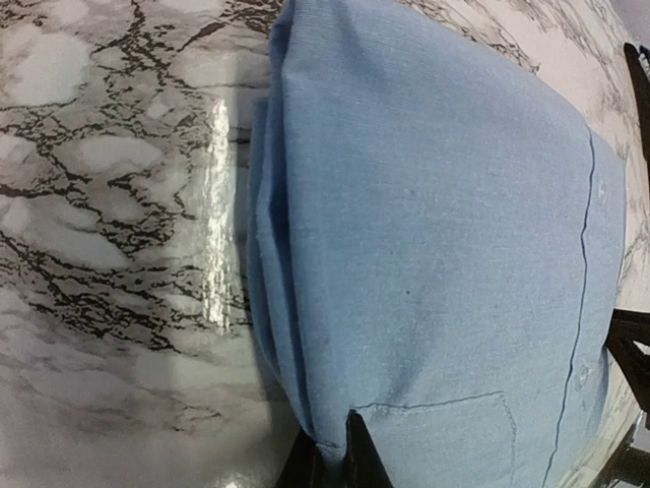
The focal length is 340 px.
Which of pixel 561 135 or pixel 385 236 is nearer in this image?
pixel 385 236

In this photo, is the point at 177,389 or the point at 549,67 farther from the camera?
the point at 549,67

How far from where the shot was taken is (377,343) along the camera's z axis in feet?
0.33

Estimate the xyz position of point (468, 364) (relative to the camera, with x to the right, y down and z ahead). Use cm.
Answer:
(5.4, 4.5, 12.3)

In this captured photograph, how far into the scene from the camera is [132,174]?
0.07 meters

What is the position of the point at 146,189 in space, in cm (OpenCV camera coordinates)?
(-4.4, -1.5, 7.2)

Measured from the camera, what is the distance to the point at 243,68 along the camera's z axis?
0.268 ft

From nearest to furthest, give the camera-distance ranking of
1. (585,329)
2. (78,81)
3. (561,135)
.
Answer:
(78,81), (561,135), (585,329)

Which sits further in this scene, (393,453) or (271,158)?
(393,453)

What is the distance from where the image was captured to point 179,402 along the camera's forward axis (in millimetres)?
77

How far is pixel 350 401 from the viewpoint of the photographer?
0.09 metres

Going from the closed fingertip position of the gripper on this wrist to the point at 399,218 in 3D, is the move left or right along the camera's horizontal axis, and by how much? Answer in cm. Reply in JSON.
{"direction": "right", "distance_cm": 2.0}

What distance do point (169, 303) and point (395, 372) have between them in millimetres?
71

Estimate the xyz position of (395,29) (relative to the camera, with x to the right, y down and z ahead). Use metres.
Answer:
(0.021, -0.071, 0.093)

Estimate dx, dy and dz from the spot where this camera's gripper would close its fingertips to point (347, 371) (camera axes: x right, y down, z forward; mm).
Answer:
(4, -19, 1)

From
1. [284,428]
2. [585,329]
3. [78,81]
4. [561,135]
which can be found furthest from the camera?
[585,329]

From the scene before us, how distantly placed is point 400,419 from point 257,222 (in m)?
0.08

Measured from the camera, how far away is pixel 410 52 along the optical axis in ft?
0.32

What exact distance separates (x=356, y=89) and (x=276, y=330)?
0.07 metres

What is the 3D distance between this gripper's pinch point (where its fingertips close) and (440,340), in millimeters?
48

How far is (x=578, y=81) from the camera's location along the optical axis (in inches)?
7.41

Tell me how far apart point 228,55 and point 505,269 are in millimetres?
127

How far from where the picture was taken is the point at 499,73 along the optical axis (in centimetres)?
12.2

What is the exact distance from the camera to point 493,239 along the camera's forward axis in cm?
12.5

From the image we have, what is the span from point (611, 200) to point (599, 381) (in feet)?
0.50

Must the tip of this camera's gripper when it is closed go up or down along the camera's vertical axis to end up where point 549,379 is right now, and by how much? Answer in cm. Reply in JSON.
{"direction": "down", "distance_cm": 2.3}
